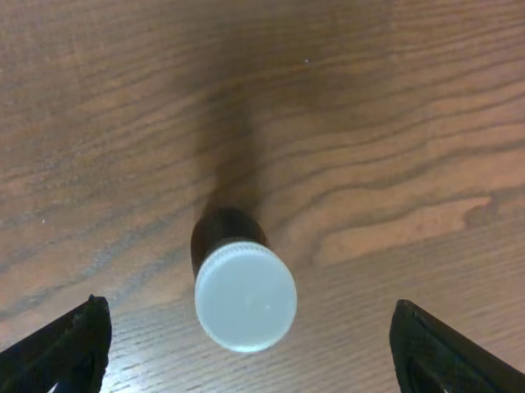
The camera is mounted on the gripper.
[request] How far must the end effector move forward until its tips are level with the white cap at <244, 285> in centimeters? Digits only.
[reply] 1.1
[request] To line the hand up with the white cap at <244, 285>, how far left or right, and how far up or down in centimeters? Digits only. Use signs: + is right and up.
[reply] -0.1, 0.6
